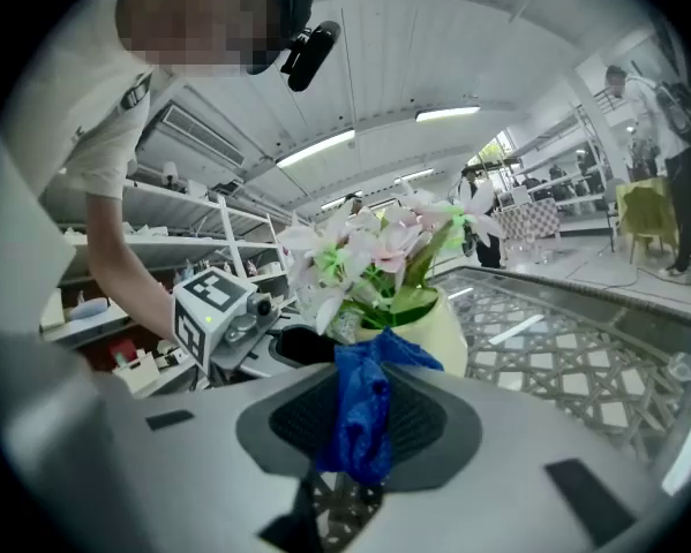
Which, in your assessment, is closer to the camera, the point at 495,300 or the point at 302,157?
the point at 495,300

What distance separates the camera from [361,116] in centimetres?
219.8

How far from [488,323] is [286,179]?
13.448 feet

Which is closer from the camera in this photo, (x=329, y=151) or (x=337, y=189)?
(x=329, y=151)

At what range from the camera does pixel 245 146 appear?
2078mm

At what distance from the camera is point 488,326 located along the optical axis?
199 millimetres

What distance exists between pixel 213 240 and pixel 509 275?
2.02 meters

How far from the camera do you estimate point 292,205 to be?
455.6cm

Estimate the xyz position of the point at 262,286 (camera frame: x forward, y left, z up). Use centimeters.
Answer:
(273.5, 136.2, -15.9)

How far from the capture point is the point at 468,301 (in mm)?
293

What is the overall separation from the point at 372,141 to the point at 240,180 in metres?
2.55

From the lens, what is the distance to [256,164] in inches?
101.38

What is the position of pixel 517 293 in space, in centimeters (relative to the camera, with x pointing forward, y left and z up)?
(22.2, -29.6, -2.9)

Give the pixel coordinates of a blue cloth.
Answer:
(359, 427)

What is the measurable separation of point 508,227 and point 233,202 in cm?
450.7

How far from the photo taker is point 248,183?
2.74 m

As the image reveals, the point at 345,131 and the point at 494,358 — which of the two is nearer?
the point at 494,358

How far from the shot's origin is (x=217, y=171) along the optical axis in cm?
190.8
